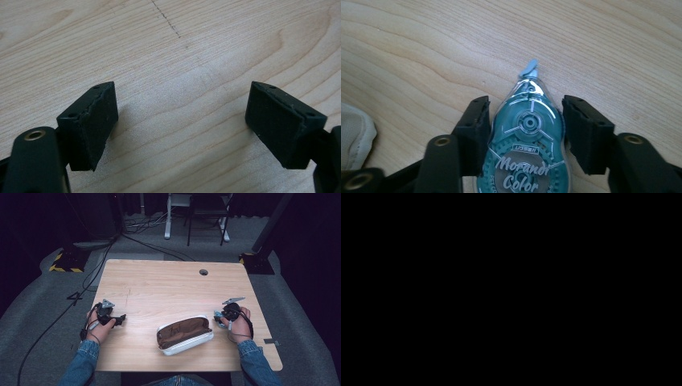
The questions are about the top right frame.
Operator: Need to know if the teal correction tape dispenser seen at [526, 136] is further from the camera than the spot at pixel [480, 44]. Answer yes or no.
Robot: No.
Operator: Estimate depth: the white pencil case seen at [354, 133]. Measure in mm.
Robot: The white pencil case seen at [354, 133] sits 93 mm from the camera.
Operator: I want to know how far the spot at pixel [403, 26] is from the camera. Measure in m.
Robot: The camera sees the spot at pixel [403, 26] at a depth of 0.131 m.
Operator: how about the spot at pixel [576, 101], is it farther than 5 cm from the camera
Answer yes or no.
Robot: Yes.
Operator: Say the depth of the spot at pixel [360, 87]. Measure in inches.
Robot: The spot at pixel [360, 87] appears at a camera distance of 4.6 in.
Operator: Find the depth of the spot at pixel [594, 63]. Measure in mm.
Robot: In this image, the depth of the spot at pixel [594, 63] is roughly 122 mm.
